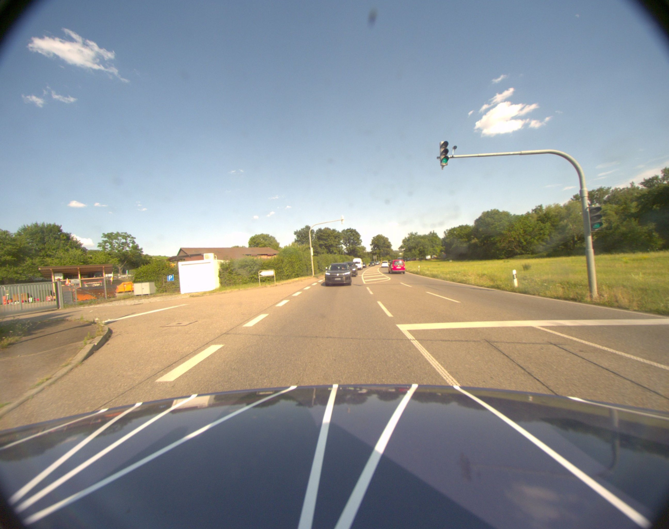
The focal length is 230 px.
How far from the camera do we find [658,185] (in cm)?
3941

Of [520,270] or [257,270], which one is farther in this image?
[257,270]

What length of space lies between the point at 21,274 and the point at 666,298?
66.5 meters

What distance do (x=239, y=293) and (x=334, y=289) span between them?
7.45 meters

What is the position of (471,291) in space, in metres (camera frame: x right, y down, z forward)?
(7.20, 1.31, 12.51)

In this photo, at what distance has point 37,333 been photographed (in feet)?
24.5

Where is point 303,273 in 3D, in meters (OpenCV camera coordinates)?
(-3.76, 0.73, 27.00)

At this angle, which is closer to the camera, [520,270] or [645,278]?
[645,278]

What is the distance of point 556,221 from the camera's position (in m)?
72.8

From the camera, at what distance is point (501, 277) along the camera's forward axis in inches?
596

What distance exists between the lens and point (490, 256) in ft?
258

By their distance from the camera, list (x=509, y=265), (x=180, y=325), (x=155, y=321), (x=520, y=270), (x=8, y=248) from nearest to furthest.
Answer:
1. (x=180, y=325)
2. (x=155, y=321)
3. (x=520, y=270)
4. (x=509, y=265)
5. (x=8, y=248)

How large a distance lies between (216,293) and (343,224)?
48.3 feet

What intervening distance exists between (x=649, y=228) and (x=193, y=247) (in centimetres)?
9450

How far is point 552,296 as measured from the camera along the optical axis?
31.2 feet

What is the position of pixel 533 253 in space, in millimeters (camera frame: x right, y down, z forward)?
(55833, -3835, 66355)

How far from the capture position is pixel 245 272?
74.7 ft

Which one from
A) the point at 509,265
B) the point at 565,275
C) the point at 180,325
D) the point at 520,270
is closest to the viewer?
the point at 180,325

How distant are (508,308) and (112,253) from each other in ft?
256

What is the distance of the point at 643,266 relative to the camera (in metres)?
12.4

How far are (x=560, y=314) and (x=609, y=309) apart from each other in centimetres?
183

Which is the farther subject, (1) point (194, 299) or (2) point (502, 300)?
(1) point (194, 299)

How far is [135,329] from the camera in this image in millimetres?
7576
